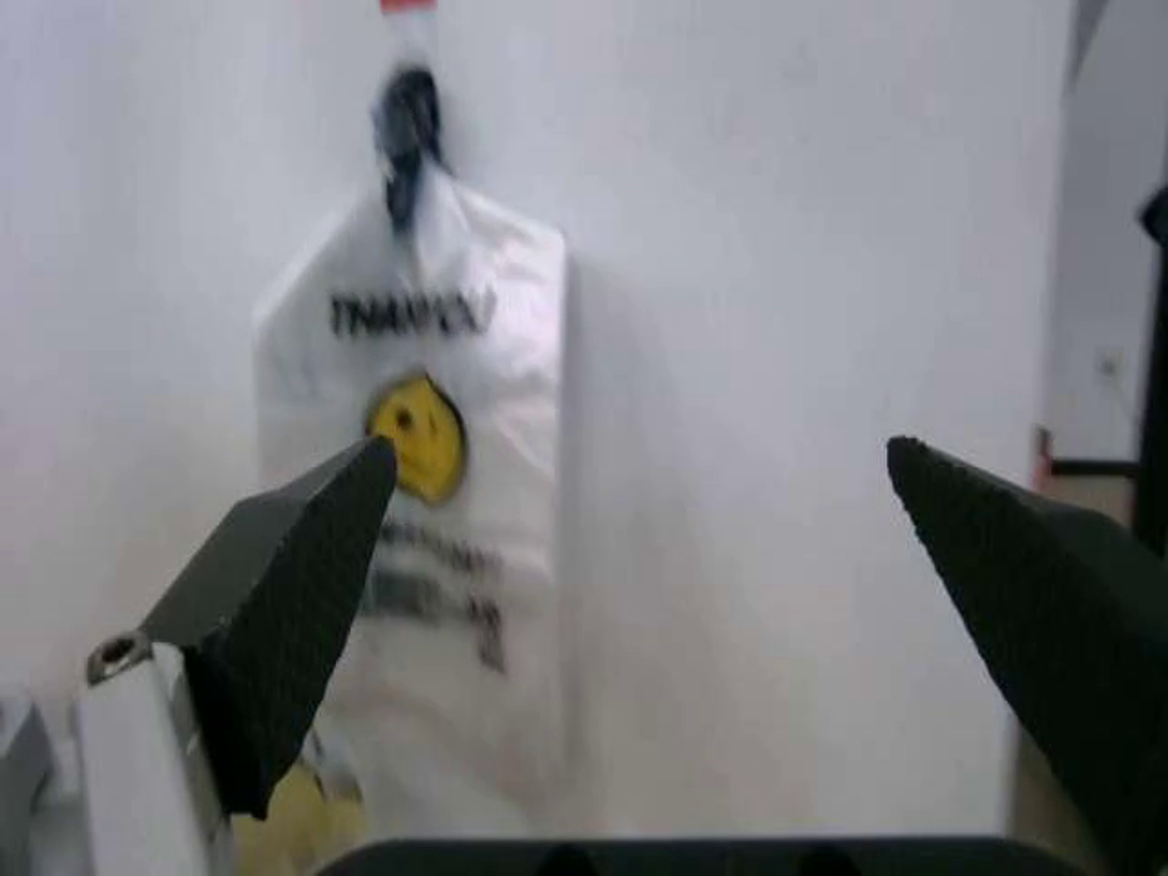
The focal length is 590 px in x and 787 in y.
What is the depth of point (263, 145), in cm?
53.2
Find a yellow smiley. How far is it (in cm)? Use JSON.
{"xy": [415, 415], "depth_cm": 52.1}
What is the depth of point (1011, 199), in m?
0.455
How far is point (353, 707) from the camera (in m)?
0.572
